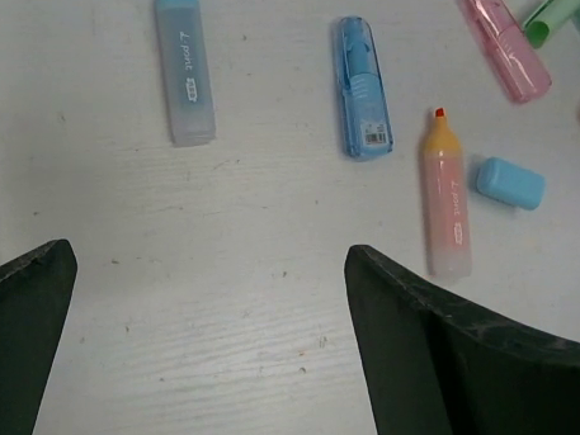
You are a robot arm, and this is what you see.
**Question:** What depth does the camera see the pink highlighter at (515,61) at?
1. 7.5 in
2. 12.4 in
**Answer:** 2.

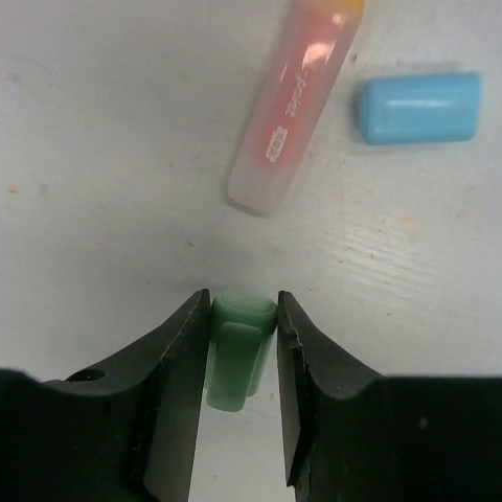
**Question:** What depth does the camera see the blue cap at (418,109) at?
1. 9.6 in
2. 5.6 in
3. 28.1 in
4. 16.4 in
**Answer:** 2.

